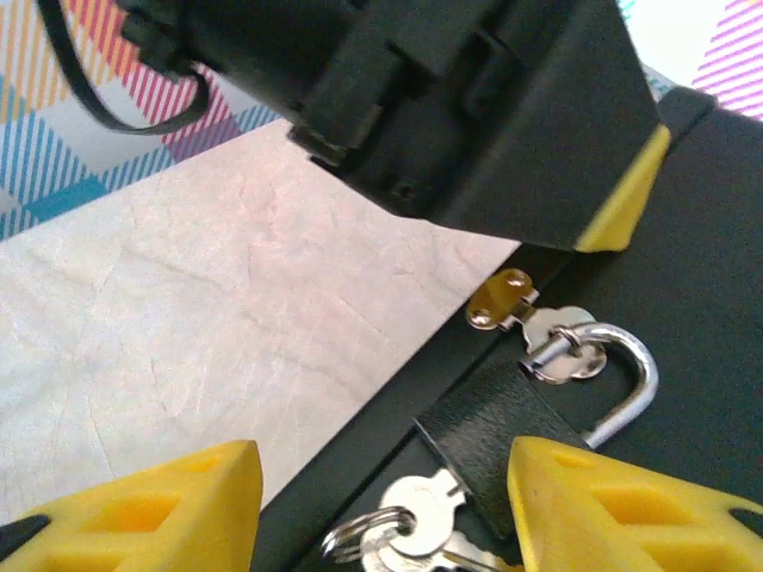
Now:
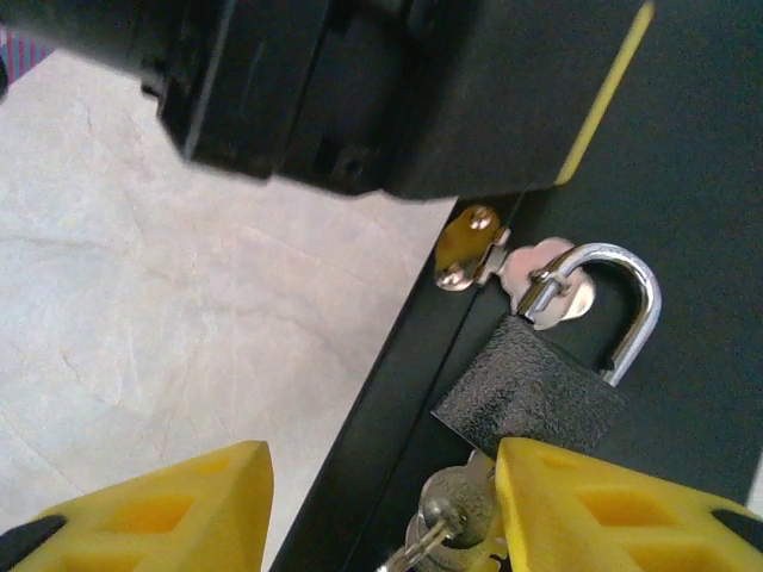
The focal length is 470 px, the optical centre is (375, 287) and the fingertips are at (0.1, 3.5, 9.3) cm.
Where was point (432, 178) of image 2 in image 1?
[464, 213]
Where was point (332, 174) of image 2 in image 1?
[390, 193]
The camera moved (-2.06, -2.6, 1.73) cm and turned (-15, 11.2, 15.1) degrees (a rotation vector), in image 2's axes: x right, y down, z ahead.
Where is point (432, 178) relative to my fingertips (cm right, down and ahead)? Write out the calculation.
Same point in image 1: (464, 213)
Lens distortion: small
Without the rotation = (464, 213) rotated by (15, -11.2, -15.1) degrees = (334, 71)
Disparity in y = 71 - 178 = -107 px
Pixels from centre = 71 - 287 = -216 px
Depth = (focal length × move down - pixels from centre × move ahead) / disparity = (470 × (-2.6) - (-216) × 1.73) / (-107) = (-1222 - (-373.68)) / (-107) = -848.32 / (-107) = 7.9 cm
Right of the camera = (x - centre x) × depth / focal length = (432 - 375) × 7.9 / 470 = 1.0 cm
Down from the camera = (y - centre y) × depth / focal length = (178 - 287) × 7.9 / 470 = -1.8 cm
From the fingertips = (right, down, depth) - fingertips = (1.0, -1.8, 7.9) - (0.1, 3.5, 9.3) = (0.9, -5.3, -1.4) cm
Between the fingers? no
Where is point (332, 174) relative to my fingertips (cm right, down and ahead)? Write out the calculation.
Same point in image 1: (390, 193)
Lens distortion: small
Without the rotation = (390, 193) rotated by (15, -11.2, -15.1) degrees = (249, 65)
Disparity in y = 65 - 174 = -109 px
Pixels from centre = 65 - 287 = -222 px
Depth = (focal length × move down - pixels from centre × move ahead) / disparity = (470 × (-2.6) - (-222) × 1.73) / (-109) = (-1222 - (-384.06)) / (-109) = -837.94 / (-109) = 7.7 cm
Right of the camera = (x - centre x) × depth / focal length = (332 - 375) × 7.7 / 470 = -0.7 cm
Down from the camera = (y - centre y) × depth / focal length = (174 - 287) × 7.7 / 470 = -1.9 cm
From the fingertips = (right, down, depth) - fingertips = (-0.7, -1.9, 7.7) - (0.1, 3.5, 9.3) = (-0.8, -5.4, -1.6) cm
Between the fingers? no
